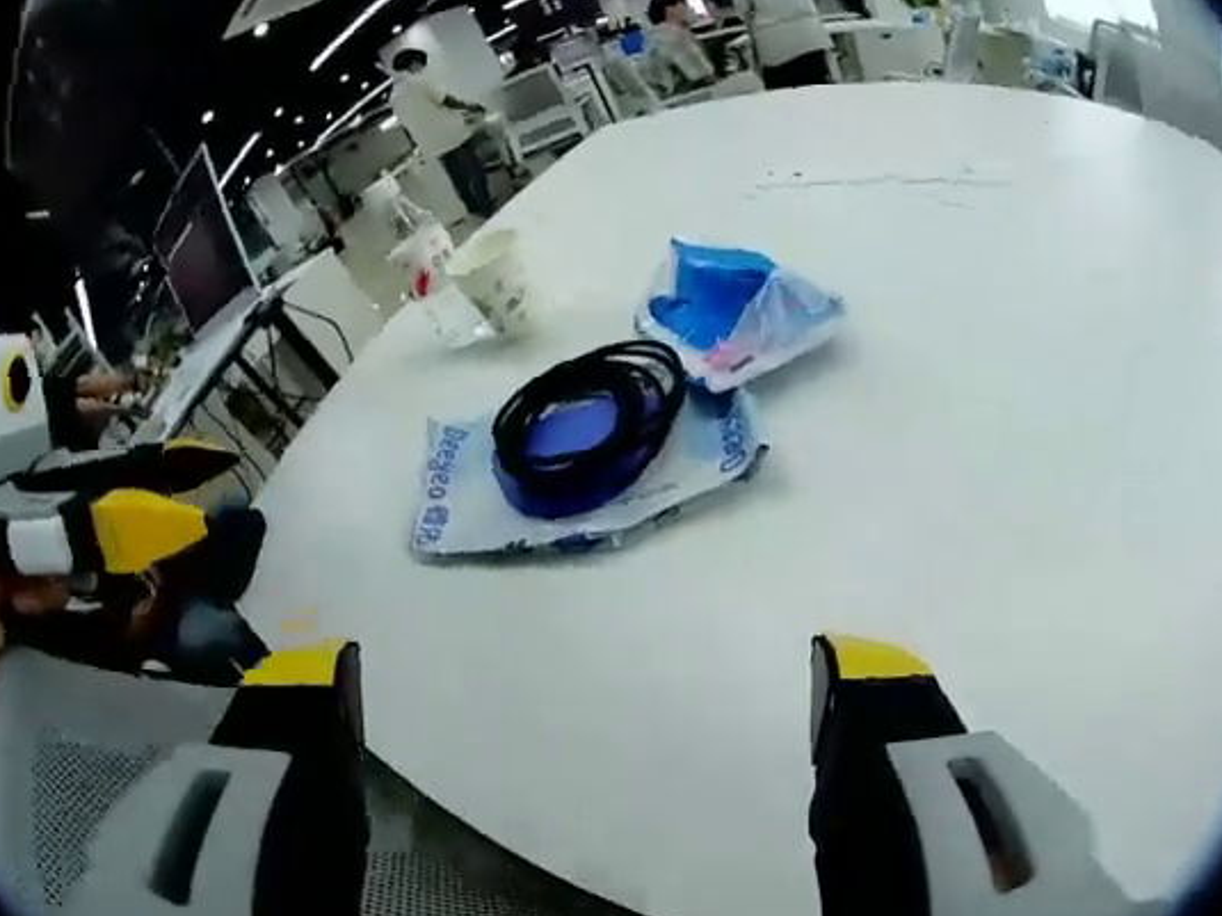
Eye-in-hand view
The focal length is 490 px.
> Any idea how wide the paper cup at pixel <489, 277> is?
0.050 m
